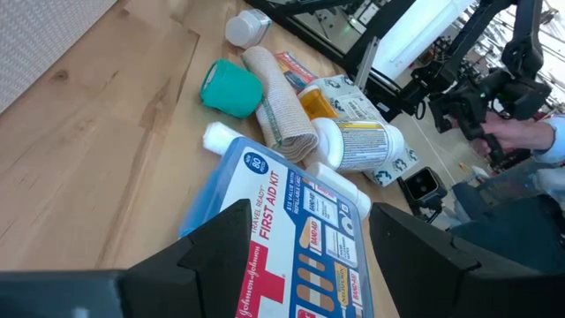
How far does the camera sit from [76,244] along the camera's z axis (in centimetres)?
16.5

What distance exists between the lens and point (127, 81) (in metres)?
0.27

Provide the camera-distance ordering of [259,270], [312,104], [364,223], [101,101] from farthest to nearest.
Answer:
[312,104]
[364,223]
[101,101]
[259,270]

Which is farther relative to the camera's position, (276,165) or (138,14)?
(138,14)

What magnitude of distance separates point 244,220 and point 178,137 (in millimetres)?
194

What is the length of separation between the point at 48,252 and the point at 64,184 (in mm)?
46

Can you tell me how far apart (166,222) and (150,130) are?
0.293ft

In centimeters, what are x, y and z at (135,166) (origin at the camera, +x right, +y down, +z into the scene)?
(-11.4, 0.2, 21.8)

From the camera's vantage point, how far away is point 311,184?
0.26 meters

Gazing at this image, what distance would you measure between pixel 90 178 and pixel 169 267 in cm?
17.3

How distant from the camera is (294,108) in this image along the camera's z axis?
0.35 m

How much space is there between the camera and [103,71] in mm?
259

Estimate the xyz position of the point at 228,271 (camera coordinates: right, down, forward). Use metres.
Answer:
(-0.015, 0.029, 0.076)

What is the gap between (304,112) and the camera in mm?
362

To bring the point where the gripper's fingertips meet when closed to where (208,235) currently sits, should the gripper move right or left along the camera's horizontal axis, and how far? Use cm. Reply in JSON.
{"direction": "left", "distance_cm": 3.0}

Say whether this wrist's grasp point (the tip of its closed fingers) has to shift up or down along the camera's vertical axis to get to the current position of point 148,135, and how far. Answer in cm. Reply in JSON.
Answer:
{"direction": "up", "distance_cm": 4.3}

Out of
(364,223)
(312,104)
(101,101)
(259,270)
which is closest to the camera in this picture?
(259,270)

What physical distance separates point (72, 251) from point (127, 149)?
0.285 ft

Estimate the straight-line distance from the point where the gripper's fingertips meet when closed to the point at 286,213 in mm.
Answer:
109

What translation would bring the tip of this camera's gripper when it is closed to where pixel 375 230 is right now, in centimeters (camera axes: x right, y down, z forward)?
(2.1, 0.4, -1.0)

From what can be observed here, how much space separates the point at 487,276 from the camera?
0.178 feet

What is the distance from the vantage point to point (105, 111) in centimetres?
23.3

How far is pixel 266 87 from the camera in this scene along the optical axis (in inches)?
14.80

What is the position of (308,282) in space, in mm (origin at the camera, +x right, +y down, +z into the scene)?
(16, 79, 189)

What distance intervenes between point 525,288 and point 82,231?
205 millimetres

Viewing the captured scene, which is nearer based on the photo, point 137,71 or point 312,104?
point 137,71

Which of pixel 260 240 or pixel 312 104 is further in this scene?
pixel 312 104
